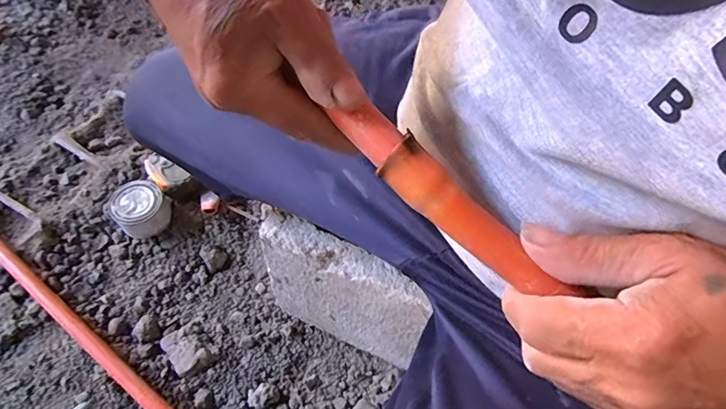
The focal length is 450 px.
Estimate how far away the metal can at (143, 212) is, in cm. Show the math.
Edge pixels: (119, 187), (162, 231)
Real size ≈ 9.0 cm
Size in pixels = √((162 - 119)² + (231 - 187)²) = 62 px
Depth = focal length × real size / size in pixels = 450 × 9.0 / 62 = 65.3 cm
